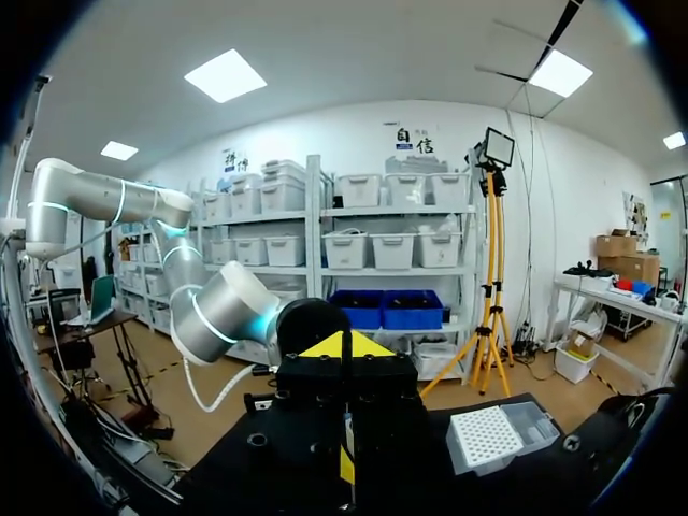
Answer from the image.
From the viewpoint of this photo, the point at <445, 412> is 37.9 centimeters away.
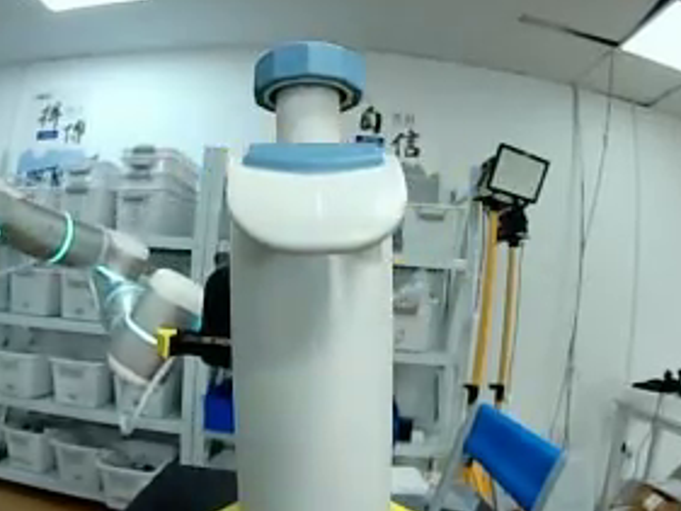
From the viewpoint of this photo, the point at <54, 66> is 285.2 centimeters away.
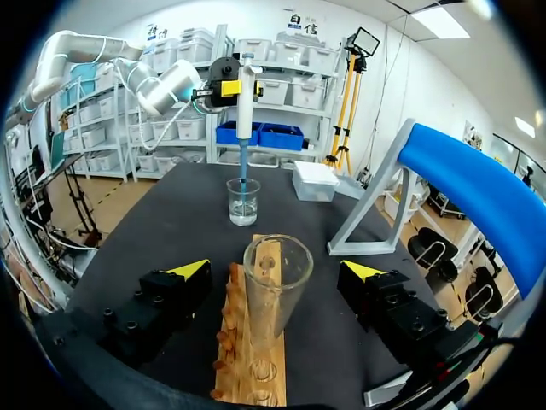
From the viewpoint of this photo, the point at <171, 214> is 36.5 centimeters away.
